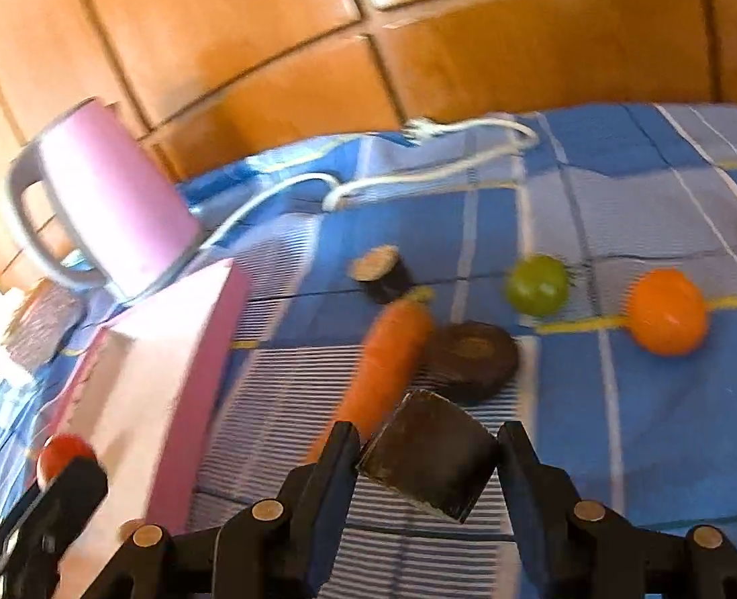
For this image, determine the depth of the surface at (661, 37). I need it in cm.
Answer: 30.1 cm
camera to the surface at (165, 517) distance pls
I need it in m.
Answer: 0.166 m
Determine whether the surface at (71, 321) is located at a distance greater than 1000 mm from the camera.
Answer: no
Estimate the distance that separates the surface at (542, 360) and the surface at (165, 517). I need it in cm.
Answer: 20.2 cm
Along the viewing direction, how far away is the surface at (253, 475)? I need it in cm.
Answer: 19.3 cm
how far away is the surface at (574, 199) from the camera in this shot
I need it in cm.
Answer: 26.0 cm
